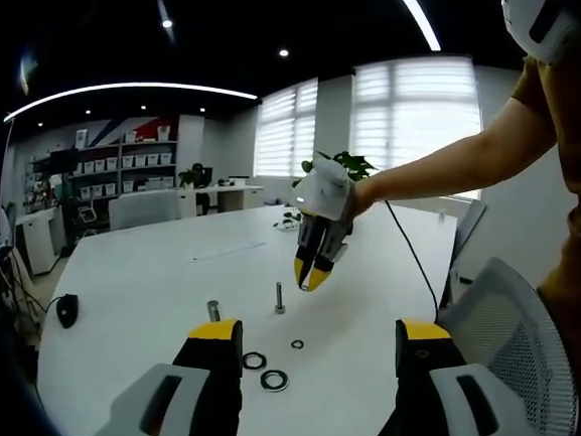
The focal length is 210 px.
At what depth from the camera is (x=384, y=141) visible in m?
2.265

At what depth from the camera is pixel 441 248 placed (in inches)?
28.02

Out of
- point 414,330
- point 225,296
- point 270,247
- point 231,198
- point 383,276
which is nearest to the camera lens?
point 414,330

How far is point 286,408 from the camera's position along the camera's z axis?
16.8 cm

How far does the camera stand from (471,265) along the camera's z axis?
1470 millimetres

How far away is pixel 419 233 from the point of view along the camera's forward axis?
940 millimetres

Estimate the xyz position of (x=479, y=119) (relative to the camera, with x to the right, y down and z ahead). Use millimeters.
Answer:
(1899, -1082, 1361)

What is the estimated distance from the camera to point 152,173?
3.971m

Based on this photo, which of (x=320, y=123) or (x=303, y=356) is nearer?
(x=303, y=356)

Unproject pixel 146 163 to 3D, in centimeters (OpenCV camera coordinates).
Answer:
(-320.2, -123.2, 382.3)

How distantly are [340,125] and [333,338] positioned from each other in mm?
2836

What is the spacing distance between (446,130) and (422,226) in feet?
4.730

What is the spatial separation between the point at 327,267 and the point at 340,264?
294 millimetres

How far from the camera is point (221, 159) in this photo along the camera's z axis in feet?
17.484

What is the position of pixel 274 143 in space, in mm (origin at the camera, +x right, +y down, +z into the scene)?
(-322, -1409, 3859)

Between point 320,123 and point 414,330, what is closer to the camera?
point 414,330

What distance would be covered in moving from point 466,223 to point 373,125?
6.166 feet

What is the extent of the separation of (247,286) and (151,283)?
23.9 cm

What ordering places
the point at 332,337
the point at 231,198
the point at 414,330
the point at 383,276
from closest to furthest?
the point at 414,330 < the point at 332,337 < the point at 383,276 < the point at 231,198

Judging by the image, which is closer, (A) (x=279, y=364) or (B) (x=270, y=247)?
(A) (x=279, y=364)

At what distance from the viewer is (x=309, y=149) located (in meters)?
3.231

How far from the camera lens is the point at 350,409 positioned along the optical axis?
0.161 m

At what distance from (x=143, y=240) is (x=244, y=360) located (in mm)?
707
